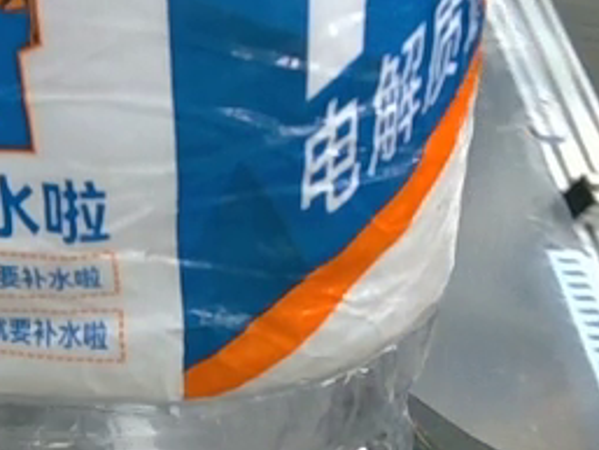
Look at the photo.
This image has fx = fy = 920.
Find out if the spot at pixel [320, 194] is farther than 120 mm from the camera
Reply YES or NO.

NO

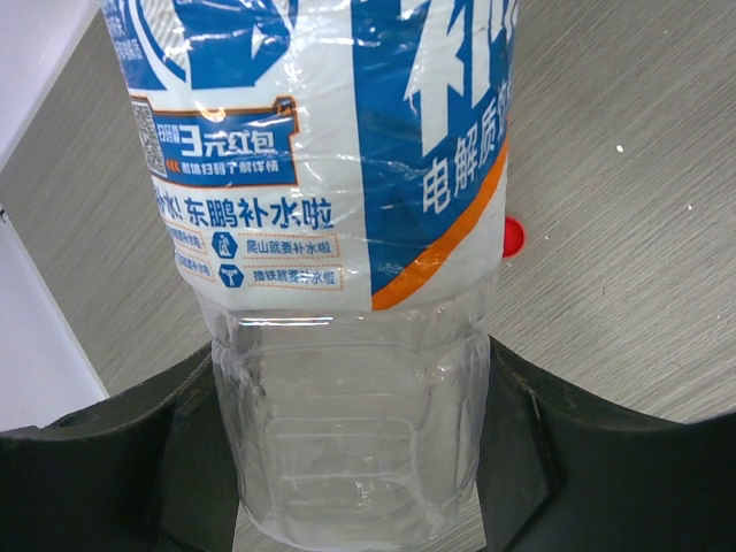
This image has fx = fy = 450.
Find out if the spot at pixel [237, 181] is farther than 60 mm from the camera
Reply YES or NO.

YES

